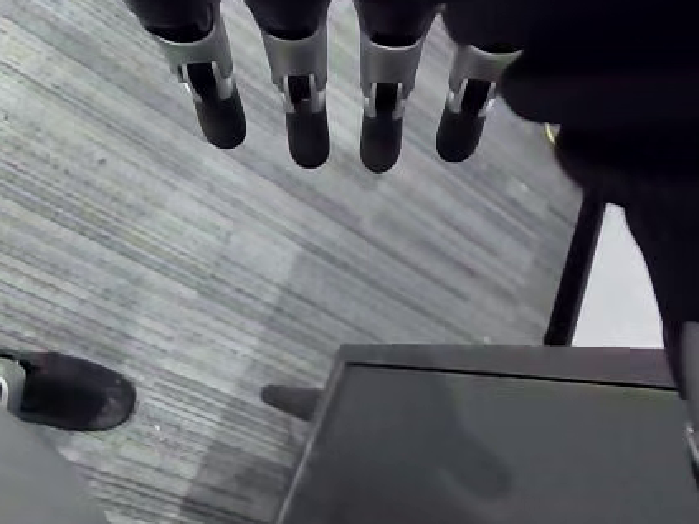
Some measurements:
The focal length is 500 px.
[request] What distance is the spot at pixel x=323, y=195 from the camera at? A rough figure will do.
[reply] Approx. 693 mm.
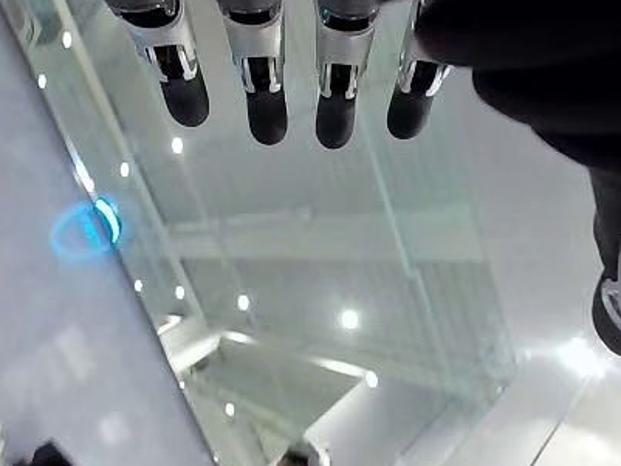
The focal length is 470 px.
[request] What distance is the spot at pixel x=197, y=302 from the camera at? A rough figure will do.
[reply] Approx. 529 mm.
